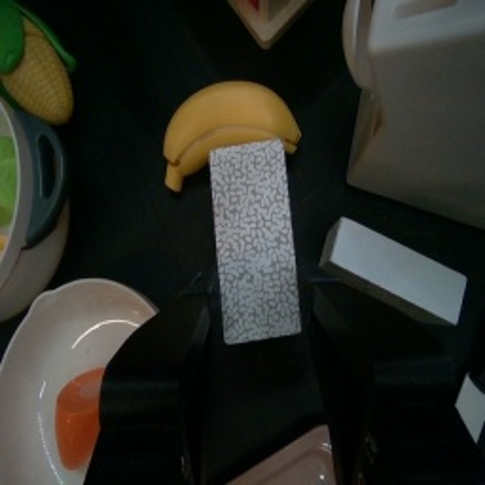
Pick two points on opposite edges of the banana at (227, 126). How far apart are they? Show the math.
Physical size ~ 8.4 cm
Opposite edges: (163, 148), (287, 107)
Apparent size = sqrt((287 - 163)**2 + (148 - 107)**2) = 131 px
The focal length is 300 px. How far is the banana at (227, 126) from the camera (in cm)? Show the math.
Depth = focal length * physical size / apparent size = 300 * 8.4 / 131 = 19.2 cm
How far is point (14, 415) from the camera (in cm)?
18.5
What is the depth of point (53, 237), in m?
0.186
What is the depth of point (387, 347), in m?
0.075
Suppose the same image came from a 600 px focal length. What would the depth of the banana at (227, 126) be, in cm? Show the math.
Depth = focal length * physical size / apparent size = 600 * 8.4 / 131 = 38.5 cm
